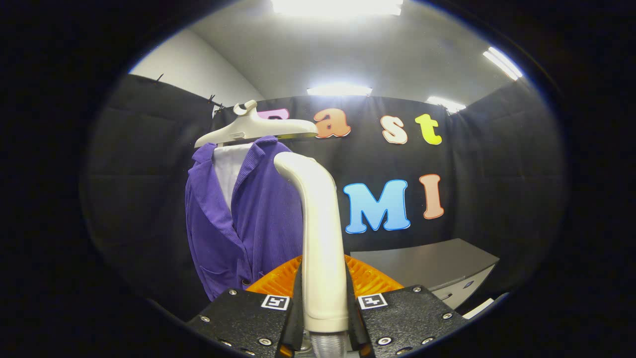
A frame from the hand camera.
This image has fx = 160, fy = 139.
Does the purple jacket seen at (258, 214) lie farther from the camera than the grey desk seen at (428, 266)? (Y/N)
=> N
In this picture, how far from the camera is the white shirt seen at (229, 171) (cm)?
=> That's 35.7 cm.
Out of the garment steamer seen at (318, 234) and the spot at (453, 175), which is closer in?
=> The garment steamer seen at (318, 234) is closer.
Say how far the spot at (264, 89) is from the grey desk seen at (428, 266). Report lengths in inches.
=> roughly 163.1 in
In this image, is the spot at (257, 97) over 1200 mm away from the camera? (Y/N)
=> Y
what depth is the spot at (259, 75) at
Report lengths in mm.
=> I'd say 2370 mm.
